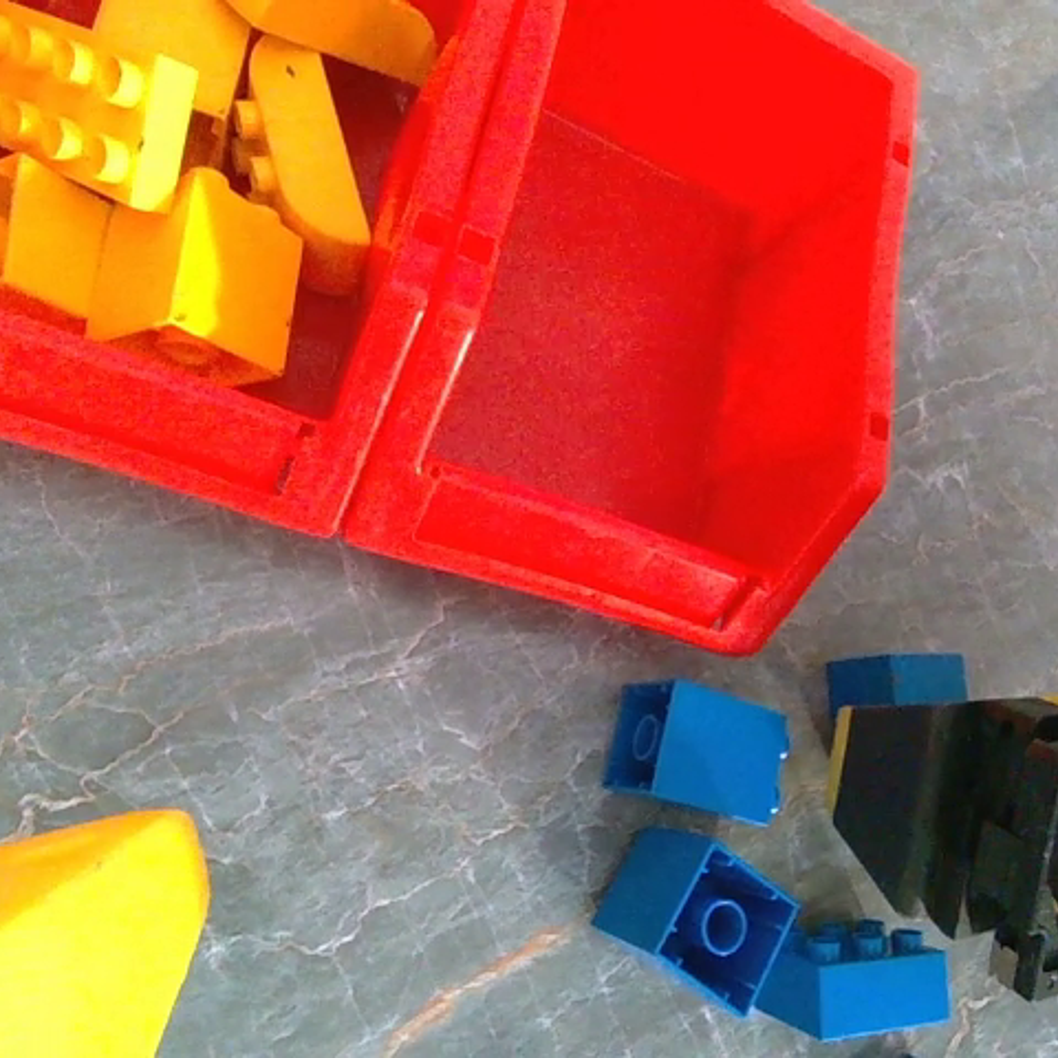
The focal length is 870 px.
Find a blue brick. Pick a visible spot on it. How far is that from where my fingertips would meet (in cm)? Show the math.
Where the fingertips would meet: pixel (621, 851), depth ~ 9.4 cm
Blue brick: pixel (898, 679), depth ~ 27.2 cm
Ahead = object depth - fingertip depth = 27.2 - 9.4 = 17.8 cm
Right of the fingertips ~ 8.9 cm
Down from the fingertips ~ 1.2 cm
Straight-line distance = sqrt(ahead**2 + right**2 + down**2) = sqrt(17.8**2 + 8.9**2 + 1.2**2) = 19.9 cm
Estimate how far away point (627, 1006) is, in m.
0.24
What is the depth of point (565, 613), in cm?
26.1
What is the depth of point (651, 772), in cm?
24.2
